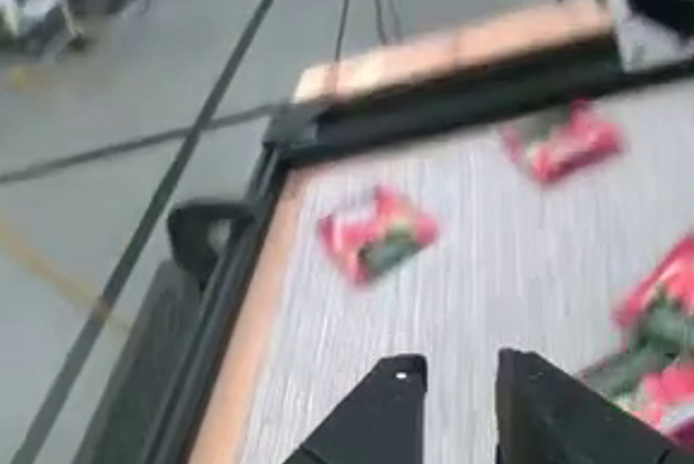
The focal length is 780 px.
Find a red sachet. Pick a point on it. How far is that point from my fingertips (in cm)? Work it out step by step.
Where the fingertips would meet: pixel (450, 372), depth ≈ 11.0 cm
Red sachet: pixel (375, 232), depth ≈ 54.0 cm
Ahead = object depth - fingertip depth = 54.0 - 11.0 = 43.0 cm
Right of the fingertips ≈ -1.2 cm
Down from the fingertips ≈ -2.2 cm
Total distance = sqrt(ahead^2 + right^2 + down^2) = sqrt(43.0^2 + (-1.2)^2 + (-2.2)^2) = 43.1 cm
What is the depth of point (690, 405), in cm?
35.3
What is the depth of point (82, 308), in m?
2.162
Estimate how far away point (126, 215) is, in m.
2.487
